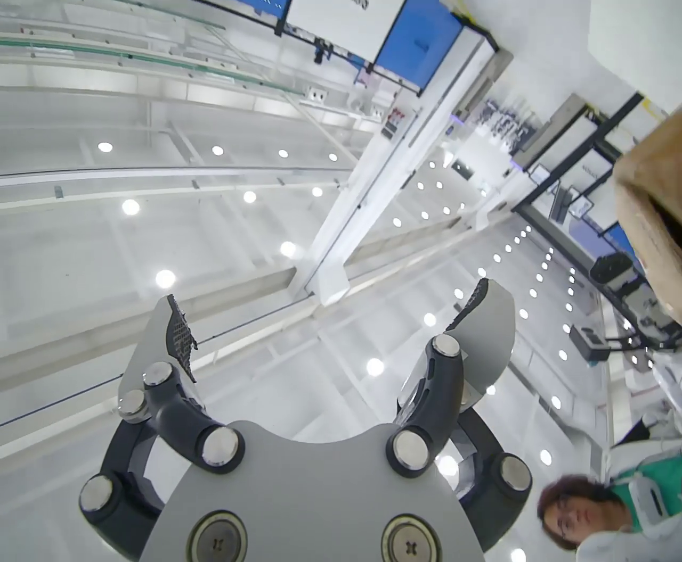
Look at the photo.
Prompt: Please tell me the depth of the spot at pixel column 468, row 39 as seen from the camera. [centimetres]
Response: 328.8 centimetres

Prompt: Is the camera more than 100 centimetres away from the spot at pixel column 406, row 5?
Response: yes

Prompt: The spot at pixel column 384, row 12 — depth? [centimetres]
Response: 265.2 centimetres

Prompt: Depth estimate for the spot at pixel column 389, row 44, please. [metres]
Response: 3.018 metres

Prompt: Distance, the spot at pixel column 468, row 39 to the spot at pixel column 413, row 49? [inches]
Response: 35.3 inches

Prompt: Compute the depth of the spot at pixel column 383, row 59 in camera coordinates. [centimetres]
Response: 317.2 centimetres

